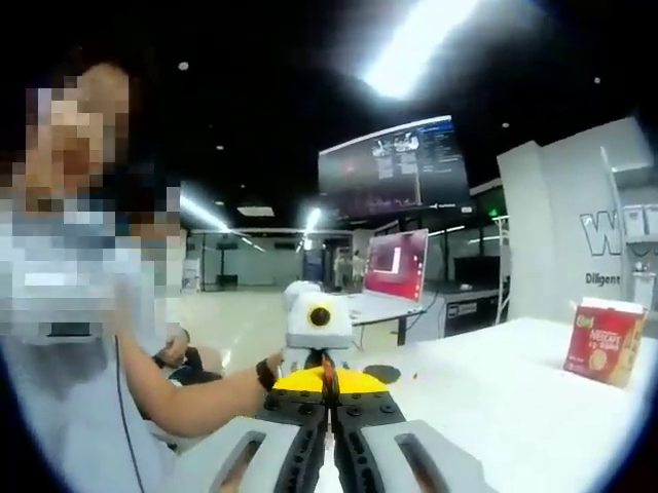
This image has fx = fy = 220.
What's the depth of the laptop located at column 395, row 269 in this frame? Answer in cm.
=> About 73.4 cm.
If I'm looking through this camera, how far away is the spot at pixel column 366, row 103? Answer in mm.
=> About 1685 mm.
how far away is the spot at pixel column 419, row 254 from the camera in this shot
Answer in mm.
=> About 635 mm.
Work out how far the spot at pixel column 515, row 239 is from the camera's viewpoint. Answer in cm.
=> About 191.2 cm.
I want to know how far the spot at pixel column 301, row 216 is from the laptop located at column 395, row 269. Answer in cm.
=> About 441.6 cm.
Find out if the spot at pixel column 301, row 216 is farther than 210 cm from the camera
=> Yes.
